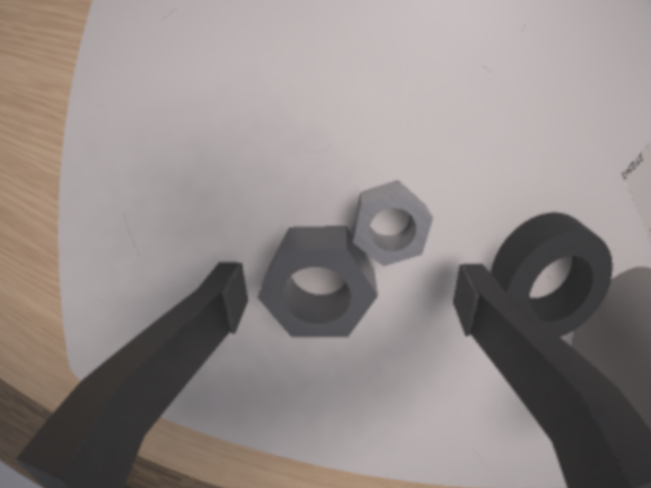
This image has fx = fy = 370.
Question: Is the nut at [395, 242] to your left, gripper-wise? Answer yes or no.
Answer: no

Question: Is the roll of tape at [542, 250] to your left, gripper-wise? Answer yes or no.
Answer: no

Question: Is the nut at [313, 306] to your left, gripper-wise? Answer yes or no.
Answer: yes

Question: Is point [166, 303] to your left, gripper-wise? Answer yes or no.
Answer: yes

